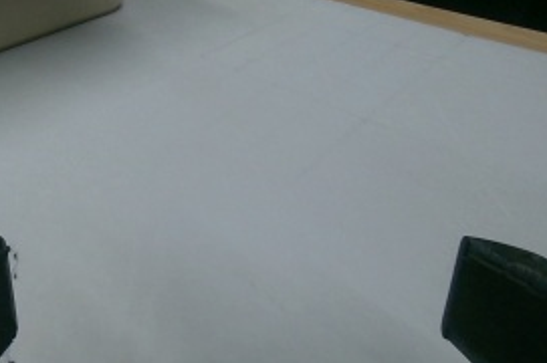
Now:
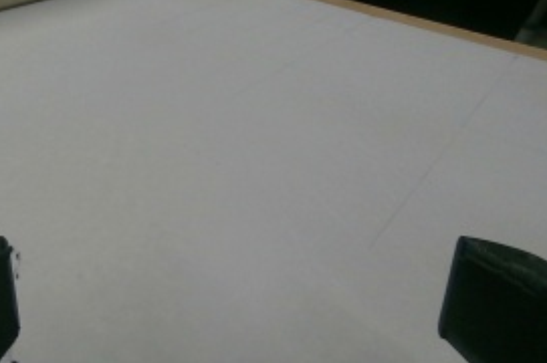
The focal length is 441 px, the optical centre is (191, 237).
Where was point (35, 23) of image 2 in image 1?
[50, 66]
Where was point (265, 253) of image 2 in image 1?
out of view
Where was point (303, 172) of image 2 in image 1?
[408, 319]
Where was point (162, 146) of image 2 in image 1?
[205, 270]
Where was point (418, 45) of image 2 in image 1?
[537, 77]
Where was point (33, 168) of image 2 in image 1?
[30, 315]
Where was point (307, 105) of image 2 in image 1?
[400, 190]
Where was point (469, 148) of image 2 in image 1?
out of view
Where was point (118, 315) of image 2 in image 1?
out of view
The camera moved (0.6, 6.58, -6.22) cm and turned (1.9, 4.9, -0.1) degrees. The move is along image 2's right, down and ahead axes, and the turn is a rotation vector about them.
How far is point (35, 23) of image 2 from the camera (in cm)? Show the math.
Same point in image 1: (50, 66)
Lens distortion: small
Corrected for the turn = (50, 66) rotated by (-1.9, -4.9, 0.1) degrees = (10, 77)
Shift in y = 77 − 23 = 54 px
Pixels from centre = 77 − 237 = -160 px
Depth = (focal length × move down − pixels from centre × move ahead) ÷ shift = (441 × 6.58 − (-160) × (-6.22)) ÷ 54 = (2901.78 − 995.2) ÷ 54 = 1906.58 ÷ 54 = 35.3 cm
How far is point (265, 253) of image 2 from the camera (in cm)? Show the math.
Same point in image 1: out of view, so can't triangulate
Depth by eye ≈ 17.7 cm
